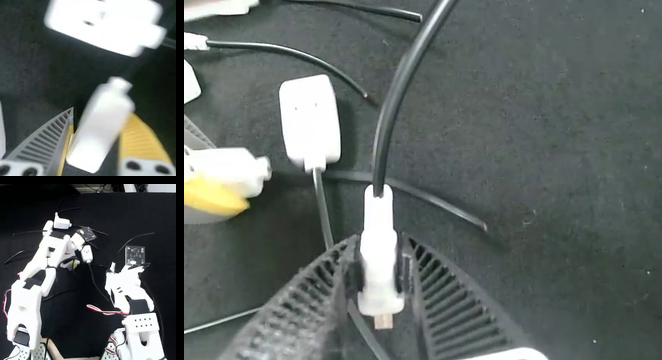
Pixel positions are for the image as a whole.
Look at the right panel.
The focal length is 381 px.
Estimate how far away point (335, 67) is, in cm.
24.5
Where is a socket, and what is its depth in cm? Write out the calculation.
Position in the image: (310, 119)
Edges: (281, 127), (338, 120)
Size in the image = √((338 - 281)² + (127 - 120)²) = 57 px
Actual size ≈ 3.2 cm
Distance = focal length · actual size / size in the image = 381 · 3.2 / 57 = 21.4 cm
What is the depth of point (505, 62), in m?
0.23
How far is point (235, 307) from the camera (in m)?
0.21
